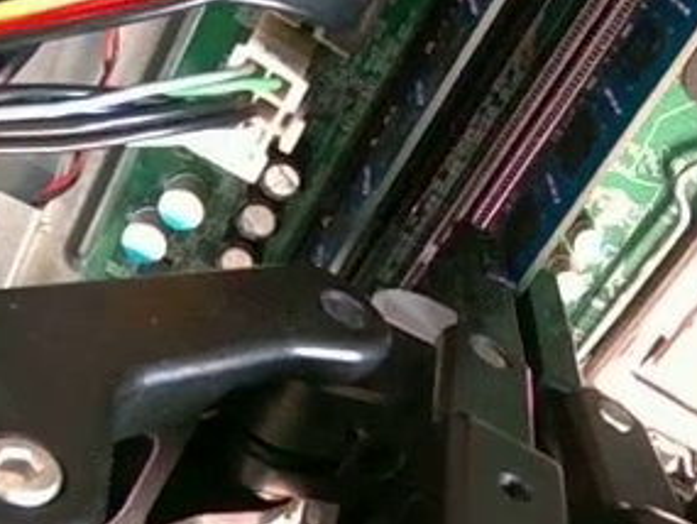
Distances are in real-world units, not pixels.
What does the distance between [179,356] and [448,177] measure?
8.4 centimetres

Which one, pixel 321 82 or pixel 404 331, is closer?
pixel 404 331

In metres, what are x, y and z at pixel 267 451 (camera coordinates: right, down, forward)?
(-0.009, 0.022, 0.112)

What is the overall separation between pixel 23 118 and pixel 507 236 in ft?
0.269

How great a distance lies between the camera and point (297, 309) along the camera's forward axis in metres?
0.114

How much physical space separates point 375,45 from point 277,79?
24 millimetres

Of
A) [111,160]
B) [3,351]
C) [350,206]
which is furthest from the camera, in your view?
[111,160]

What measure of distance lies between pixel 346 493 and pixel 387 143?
6.3 centimetres

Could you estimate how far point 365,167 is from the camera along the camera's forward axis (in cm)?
16.2

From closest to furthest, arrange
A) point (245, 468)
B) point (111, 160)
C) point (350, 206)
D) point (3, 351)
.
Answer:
point (3, 351) → point (245, 468) → point (350, 206) → point (111, 160)

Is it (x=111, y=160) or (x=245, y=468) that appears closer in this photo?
(x=245, y=468)

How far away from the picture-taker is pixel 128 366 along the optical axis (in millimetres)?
92

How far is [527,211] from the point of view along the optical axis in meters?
0.166

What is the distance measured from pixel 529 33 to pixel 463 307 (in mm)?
49

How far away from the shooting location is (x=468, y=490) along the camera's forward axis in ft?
0.300

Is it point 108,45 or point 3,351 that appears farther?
point 108,45

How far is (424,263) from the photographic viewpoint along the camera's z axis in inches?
6.79

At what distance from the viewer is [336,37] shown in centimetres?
14.8

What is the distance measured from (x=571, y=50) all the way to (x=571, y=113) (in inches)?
0.42

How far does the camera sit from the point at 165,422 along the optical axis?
9.7 cm

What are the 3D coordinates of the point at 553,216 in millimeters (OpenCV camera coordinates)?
(34, -7, 160)

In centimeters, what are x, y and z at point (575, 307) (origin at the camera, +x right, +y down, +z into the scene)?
(4.4, 0.9, 18.5)

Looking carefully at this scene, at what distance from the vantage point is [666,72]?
0.482ft
